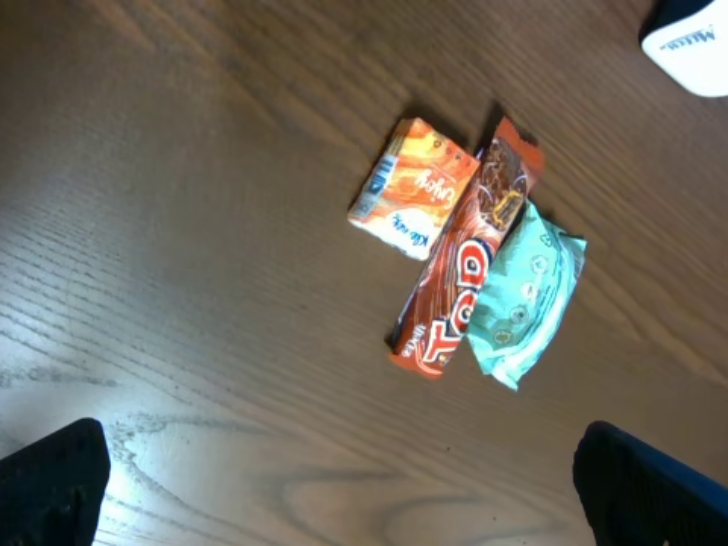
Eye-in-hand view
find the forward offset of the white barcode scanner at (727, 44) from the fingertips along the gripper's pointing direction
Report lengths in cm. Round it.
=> The gripper's remaining advance to be level with the white barcode scanner at (727, 44) is 28 cm.
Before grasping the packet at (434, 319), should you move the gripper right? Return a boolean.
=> True
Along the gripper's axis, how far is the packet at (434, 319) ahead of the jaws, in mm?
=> Looking down the gripper's axis, the fingertips are behind the packet at (434, 319) by 215 mm.
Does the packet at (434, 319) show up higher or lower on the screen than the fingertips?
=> The packet at (434, 319) is higher in the image.
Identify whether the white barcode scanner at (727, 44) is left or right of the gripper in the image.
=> The white barcode scanner at (727, 44) is positioned to the gripper's right.
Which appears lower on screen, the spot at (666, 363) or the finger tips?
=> The finger tips are lower in the image.
